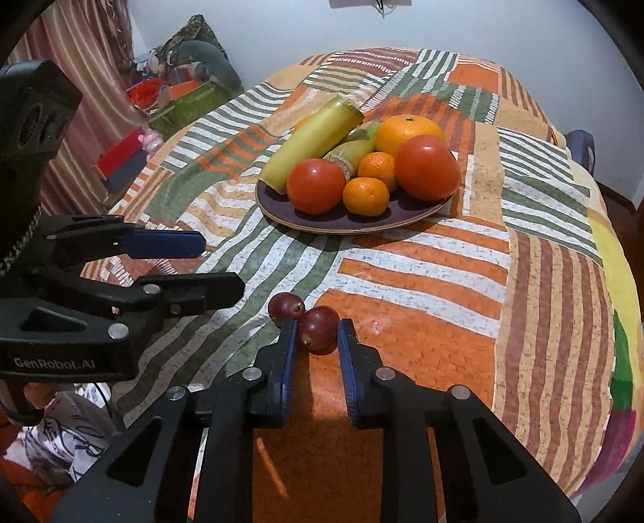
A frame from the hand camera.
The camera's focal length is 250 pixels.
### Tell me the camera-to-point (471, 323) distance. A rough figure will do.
12 centimetres

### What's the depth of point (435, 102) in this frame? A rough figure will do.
30 centimetres

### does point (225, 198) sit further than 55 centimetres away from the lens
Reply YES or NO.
NO

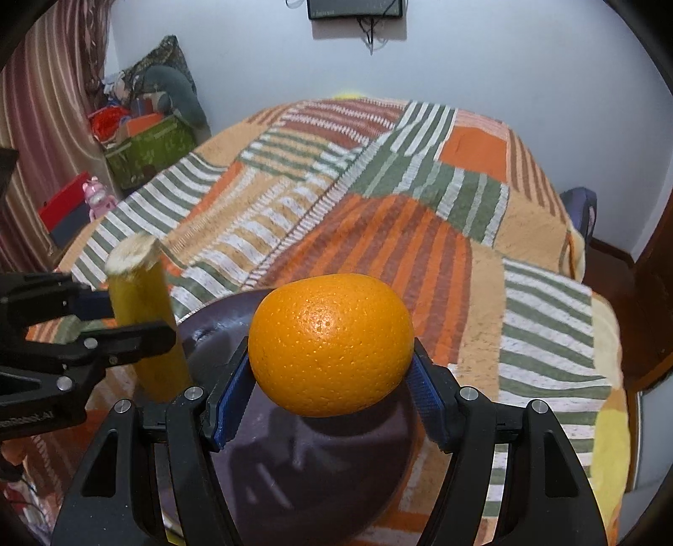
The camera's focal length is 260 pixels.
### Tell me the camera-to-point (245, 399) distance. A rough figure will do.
9 centimetres

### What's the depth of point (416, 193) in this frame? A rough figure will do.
27 centimetres

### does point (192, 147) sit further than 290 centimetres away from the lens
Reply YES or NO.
NO

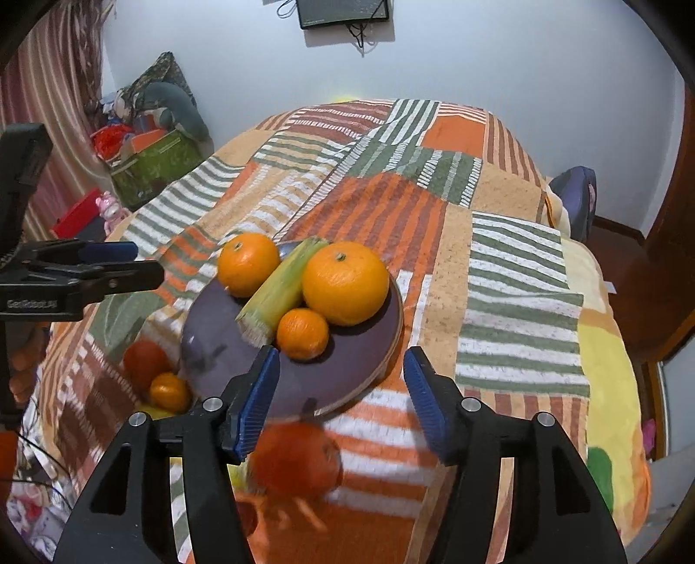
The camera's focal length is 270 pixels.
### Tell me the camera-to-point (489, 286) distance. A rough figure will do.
22 centimetres

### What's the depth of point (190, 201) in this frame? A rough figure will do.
39 centimetres

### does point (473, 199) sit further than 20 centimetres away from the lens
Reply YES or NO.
YES

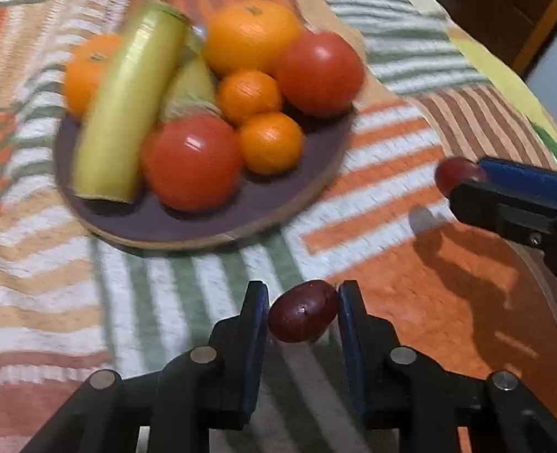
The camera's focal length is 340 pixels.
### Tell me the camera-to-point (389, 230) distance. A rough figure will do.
17 centimetres

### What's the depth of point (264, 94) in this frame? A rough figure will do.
17 centimetres

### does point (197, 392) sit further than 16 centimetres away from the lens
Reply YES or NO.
NO

